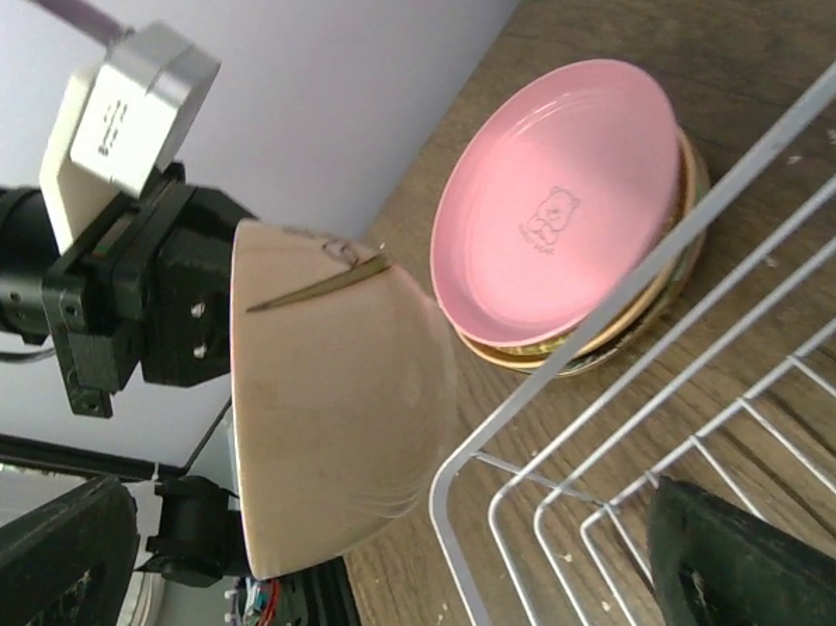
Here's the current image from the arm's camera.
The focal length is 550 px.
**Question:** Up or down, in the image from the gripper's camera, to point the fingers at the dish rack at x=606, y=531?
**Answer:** down

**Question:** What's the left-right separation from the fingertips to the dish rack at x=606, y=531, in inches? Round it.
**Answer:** right by 5

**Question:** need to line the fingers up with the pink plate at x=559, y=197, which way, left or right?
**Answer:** right

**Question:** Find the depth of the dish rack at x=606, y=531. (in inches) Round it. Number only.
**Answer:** 12

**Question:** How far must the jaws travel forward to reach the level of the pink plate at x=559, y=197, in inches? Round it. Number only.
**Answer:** 12

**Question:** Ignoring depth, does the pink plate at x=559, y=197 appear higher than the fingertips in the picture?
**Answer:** yes

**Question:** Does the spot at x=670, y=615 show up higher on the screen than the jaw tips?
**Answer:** no

